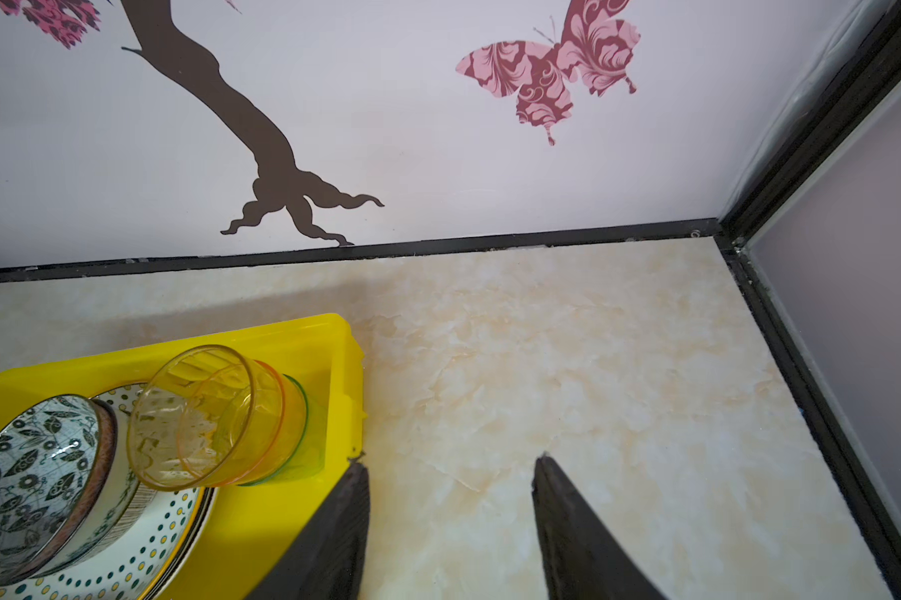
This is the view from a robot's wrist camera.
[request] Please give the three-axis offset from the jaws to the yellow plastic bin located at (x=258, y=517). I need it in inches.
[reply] Left by 7.2in; down by 9.9in; forward by 5.5in
